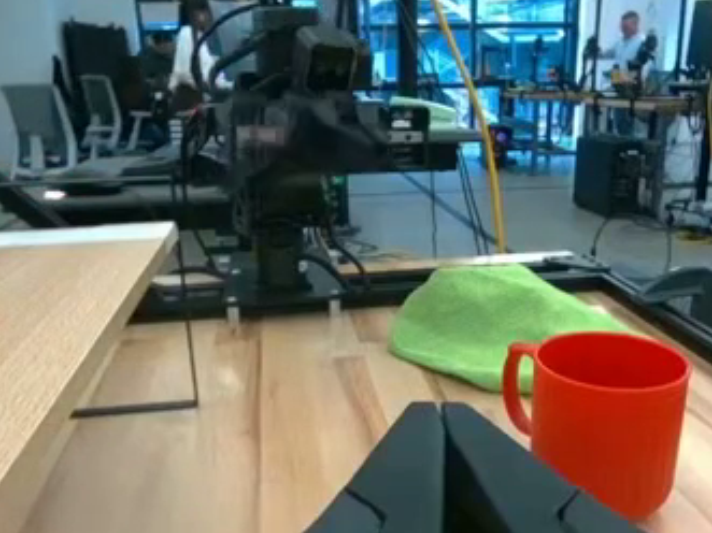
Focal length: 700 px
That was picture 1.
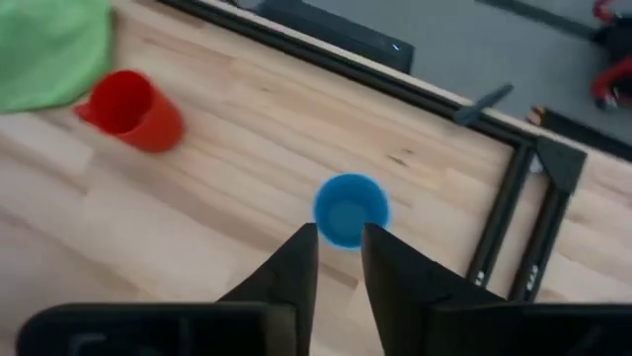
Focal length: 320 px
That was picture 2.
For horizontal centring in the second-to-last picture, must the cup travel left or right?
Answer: Left
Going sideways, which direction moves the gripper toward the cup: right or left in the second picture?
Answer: Left
